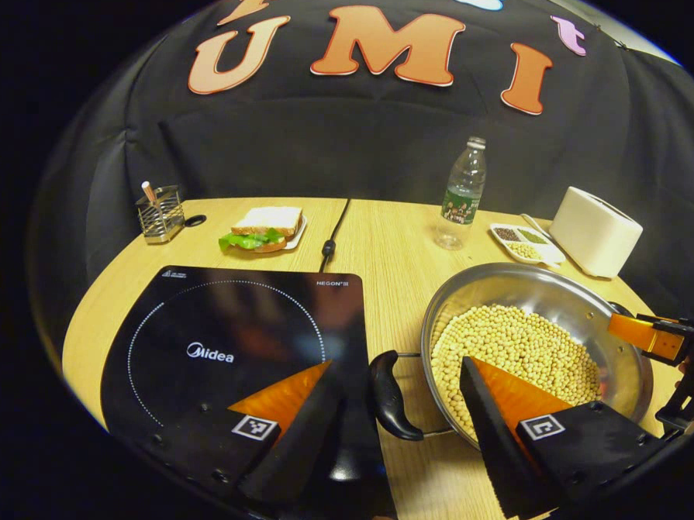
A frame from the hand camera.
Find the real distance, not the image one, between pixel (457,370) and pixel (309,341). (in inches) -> about 5.3 in
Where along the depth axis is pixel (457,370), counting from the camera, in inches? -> about 7.3 in
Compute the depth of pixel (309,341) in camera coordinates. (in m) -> about 0.195 m
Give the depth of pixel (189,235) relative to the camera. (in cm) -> about 44.6 cm
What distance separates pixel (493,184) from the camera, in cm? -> about 57.2 cm
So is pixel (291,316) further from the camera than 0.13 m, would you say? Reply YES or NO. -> YES
